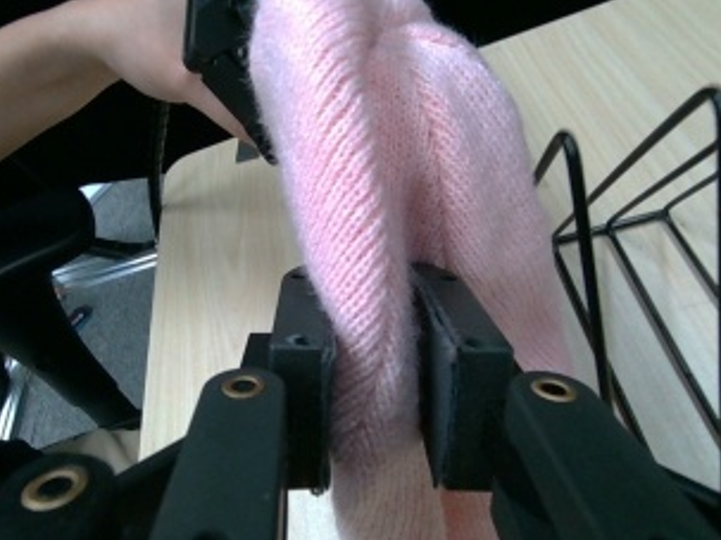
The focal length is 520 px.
**In this picture, how far from the camera is the rack at column 669, row 255?
A) 52.3 centimeters
B) 29.6 centimeters
C) 16.7 centimeters
D) 9.4 centimeters**
B) 29.6 centimeters

**What's the depth to the point at column 298, row 500?
A) 9.3 centimeters
B) 27.0 centimeters
C) 15.9 centimeters
D) 45.8 centimeters**
B) 27.0 centimeters

**Guess how far the point at column 167, row 22 is from the lens.
A) 67.7 centimeters
B) 23.1 centimeters
C) 47.3 centimeters
D) 33.0 centimeters**
B) 23.1 centimeters

**Hey, which is nearer the camera, the point at column 650, row 255 or the point at column 170, row 319?
A) the point at column 650, row 255
B) the point at column 170, row 319**
A) the point at column 650, row 255

**Is the point at column 381, row 407 more remote from the camera than the point at column 167, row 32?
A) No
B) Yes**
A) No

